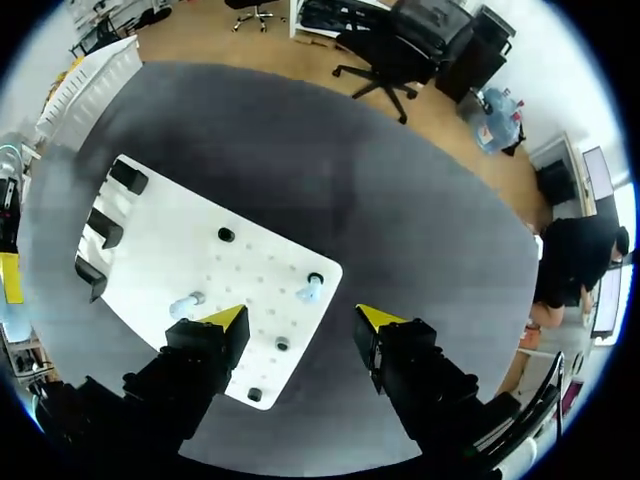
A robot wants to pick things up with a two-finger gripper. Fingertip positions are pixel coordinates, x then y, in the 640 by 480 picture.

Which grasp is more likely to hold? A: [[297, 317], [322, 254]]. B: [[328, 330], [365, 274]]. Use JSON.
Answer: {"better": "A", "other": "misses"}

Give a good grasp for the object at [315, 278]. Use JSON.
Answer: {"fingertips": [[278, 273], [339, 303]]}

